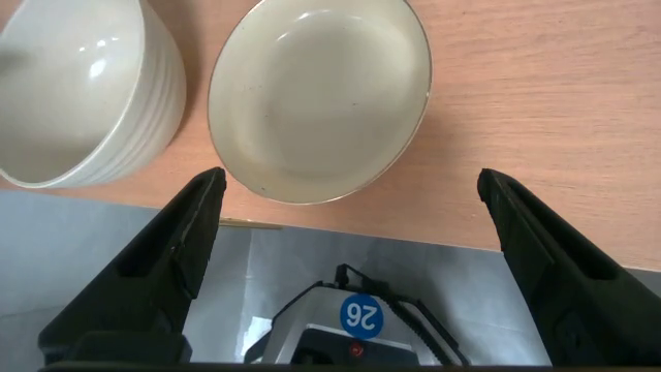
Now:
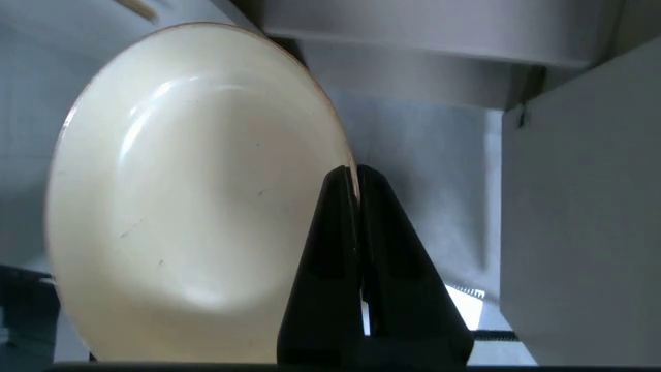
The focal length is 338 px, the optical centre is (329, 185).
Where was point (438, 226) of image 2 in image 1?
[502, 335]
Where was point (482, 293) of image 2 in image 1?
out of view
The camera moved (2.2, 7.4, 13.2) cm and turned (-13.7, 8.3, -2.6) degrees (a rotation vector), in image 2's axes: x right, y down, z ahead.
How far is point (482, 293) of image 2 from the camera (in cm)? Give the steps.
In image 1: out of view, so can't triangulate
Depth ≈ 80.8 cm
